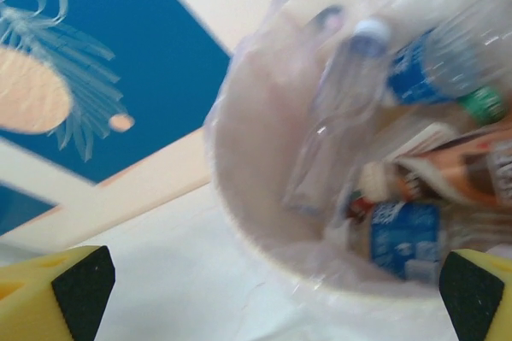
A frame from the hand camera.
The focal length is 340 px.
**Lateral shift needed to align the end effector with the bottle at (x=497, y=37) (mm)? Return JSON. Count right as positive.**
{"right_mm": 167}

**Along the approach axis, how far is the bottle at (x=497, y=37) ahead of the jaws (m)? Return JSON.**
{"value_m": 0.194}

